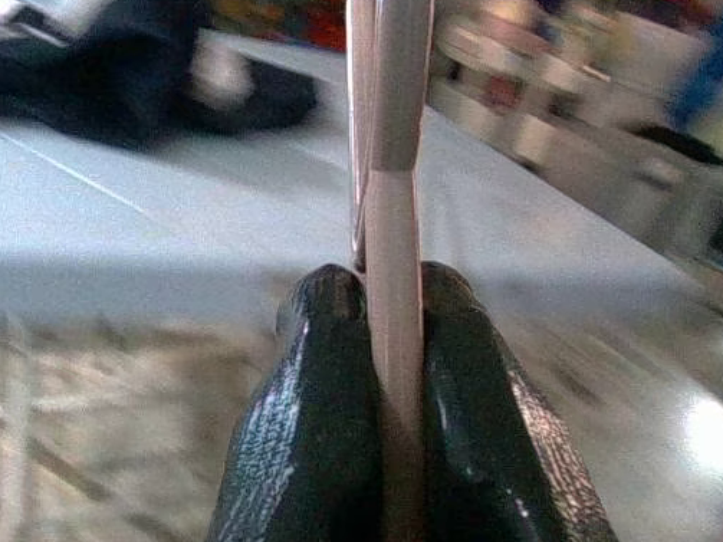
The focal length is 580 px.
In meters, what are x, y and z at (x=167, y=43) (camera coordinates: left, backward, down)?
(0.125, -0.360, -0.146)

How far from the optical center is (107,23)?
354 millimetres

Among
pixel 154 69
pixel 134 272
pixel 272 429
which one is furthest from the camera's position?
pixel 154 69

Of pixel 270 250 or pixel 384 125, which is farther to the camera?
pixel 270 250

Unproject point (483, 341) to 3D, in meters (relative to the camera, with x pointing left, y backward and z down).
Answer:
(-0.014, -0.070, 0.008)

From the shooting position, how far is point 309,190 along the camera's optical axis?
1.327ft

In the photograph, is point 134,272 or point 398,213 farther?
point 134,272

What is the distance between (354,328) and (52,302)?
0.23m

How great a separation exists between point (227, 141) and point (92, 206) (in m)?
0.16

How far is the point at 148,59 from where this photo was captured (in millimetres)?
366

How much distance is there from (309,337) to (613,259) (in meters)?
0.43

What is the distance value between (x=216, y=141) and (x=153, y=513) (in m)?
0.71

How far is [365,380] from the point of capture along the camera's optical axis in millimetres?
65

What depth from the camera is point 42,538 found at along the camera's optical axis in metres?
0.83

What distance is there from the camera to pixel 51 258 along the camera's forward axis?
9.96 inches

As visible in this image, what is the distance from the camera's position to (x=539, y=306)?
406 millimetres

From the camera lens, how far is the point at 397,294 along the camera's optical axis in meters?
0.07

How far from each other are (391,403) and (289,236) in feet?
0.89

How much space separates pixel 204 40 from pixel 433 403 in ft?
1.31

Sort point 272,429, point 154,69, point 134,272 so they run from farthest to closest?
1. point 154,69
2. point 134,272
3. point 272,429

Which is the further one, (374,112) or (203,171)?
(203,171)

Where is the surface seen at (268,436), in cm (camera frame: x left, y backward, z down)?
(1.0, -5.9, 1.7)

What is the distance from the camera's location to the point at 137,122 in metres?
0.38
